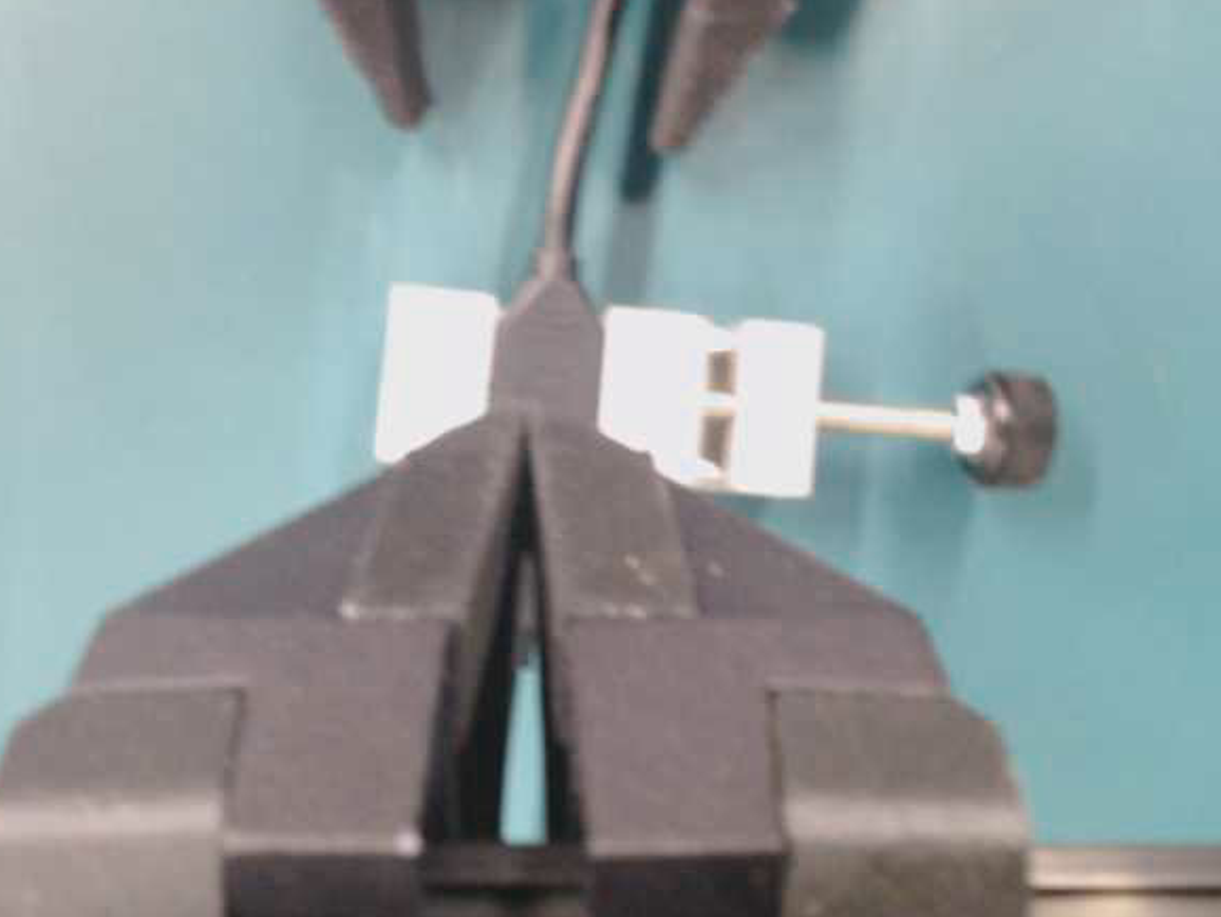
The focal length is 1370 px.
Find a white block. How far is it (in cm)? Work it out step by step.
Location: (440, 330)
Edge pixels: (383, 371), (488, 382)
Apparent size = √((488 - 383)² + (382 - 371)²) = 106 px
Physical size ≈ 1.7 cm
Distance from the camera = focal length · physical size / apparent size = 1370 · 1.7 / 106 = 22.0 cm
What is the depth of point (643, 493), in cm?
11.2
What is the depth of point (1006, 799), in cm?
6.9
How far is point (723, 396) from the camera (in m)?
0.235
